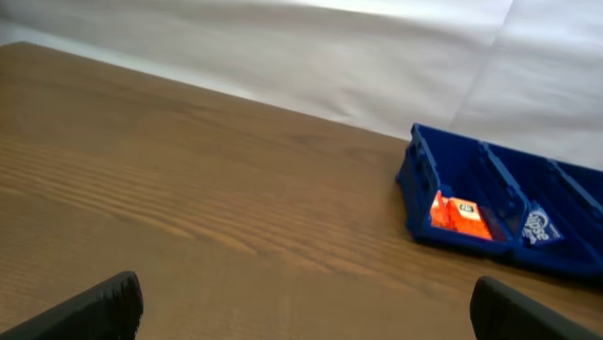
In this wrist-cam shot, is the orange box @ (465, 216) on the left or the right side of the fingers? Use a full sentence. To bring the tool in line with the orange box @ (465, 216), nudge it right.
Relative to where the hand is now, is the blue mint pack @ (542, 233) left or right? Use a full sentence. For alignment with the blue mint pack @ (542, 233), the direction of travel is right.
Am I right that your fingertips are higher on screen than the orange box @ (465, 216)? No.
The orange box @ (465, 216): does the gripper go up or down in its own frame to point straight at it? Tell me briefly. Shift down.
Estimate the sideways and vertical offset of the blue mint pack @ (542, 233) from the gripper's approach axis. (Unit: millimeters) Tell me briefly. Shift 256 mm right and 159 mm down.
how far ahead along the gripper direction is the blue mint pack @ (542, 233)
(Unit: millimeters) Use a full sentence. The along-axis distance from the fingertips to the blue mint pack @ (542, 233) works out to 253 mm.
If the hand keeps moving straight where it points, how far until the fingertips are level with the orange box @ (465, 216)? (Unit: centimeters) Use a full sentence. Along the gripper's pointing direction, the orange box @ (465, 216) lies ahead of the fingertips by 26.1 cm.
